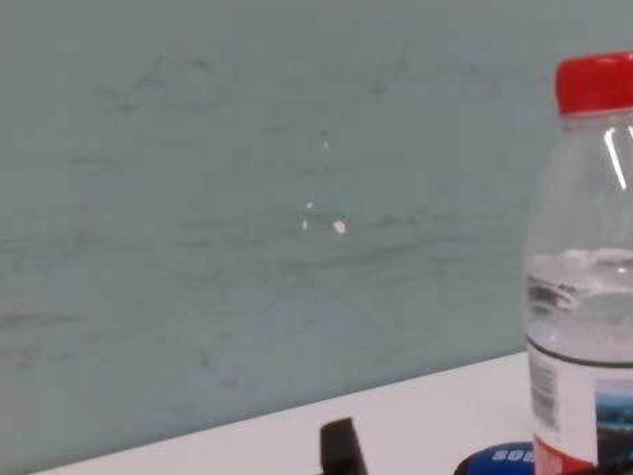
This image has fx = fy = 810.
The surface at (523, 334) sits 26 inches from the camera.
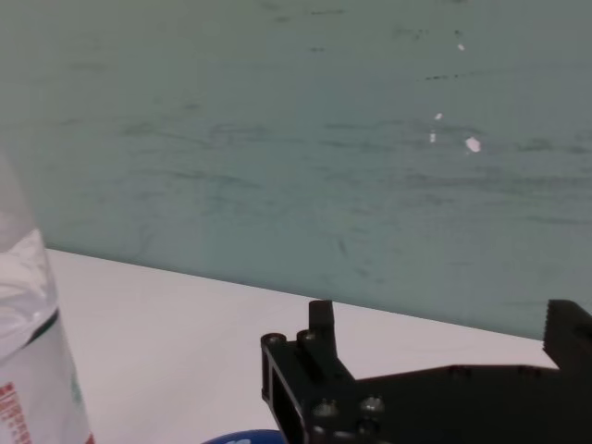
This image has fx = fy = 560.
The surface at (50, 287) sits 6 inches from the camera.
